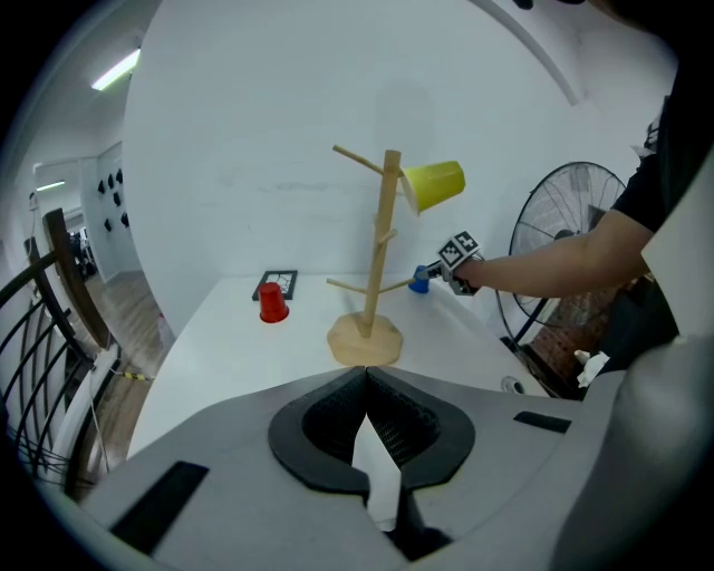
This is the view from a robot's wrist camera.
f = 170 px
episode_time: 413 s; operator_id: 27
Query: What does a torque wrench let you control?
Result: It lets you control how tightly a bolt or nut is turned.
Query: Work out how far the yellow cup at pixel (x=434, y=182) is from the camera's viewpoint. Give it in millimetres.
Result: around 182 millimeters
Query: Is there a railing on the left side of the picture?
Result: Yes, there is.
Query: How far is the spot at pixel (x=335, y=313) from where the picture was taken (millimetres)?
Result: around 422 millimeters
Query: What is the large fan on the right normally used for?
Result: It is used to move air and keep people or a room cool.
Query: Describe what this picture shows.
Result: A wrist or gripper camera looks over a white table with a wooden stand and a few colourful cups, while a person's arm reaches in from the right.
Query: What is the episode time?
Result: 413 seconds
